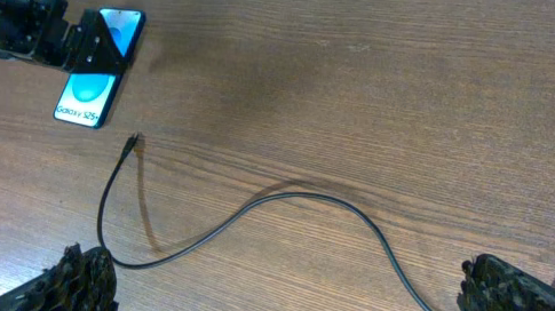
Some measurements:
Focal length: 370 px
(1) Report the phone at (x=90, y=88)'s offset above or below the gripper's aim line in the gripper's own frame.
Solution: Move 0.066 metres down.
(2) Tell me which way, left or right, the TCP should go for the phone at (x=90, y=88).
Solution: Looks like left.
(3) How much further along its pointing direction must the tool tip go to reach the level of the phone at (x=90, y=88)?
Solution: 0.360 metres or so.
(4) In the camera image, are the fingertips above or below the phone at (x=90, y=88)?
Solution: The fingertips appear below the phone at (x=90, y=88) in the camera image.
